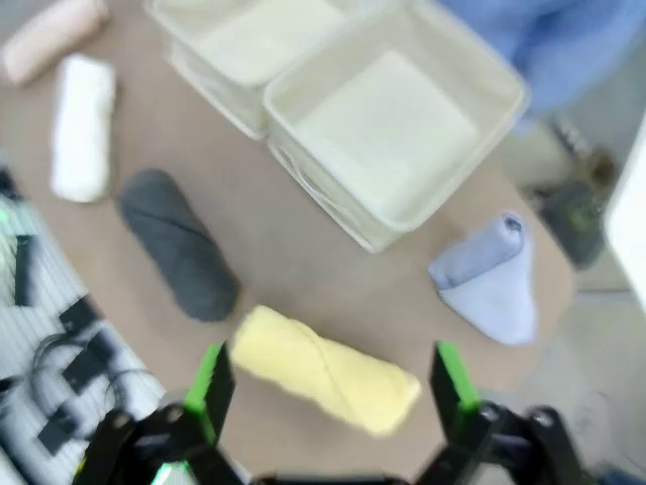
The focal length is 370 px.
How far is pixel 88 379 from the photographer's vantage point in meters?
0.563

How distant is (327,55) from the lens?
0.405 meters

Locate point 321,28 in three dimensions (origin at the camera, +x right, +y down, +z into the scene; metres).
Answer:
(-0.004, -0.361, 0.523)

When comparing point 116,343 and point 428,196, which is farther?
point 116,343

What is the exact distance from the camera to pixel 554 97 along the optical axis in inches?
20.70

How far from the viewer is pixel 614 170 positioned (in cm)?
141.1

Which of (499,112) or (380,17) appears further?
(499,112)

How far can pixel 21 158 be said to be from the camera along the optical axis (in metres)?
0.461

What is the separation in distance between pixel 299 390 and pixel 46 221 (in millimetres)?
459

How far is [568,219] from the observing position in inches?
42.20

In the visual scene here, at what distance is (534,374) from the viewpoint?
4.651ft

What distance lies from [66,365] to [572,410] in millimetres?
2030

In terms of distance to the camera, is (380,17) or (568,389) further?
(568,389)

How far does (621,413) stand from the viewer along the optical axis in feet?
4.711

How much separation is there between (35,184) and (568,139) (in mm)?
2191

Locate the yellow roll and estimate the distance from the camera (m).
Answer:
(324,370), 0.403 m

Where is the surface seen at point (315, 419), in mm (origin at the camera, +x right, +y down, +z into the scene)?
(-11, 233, 469)
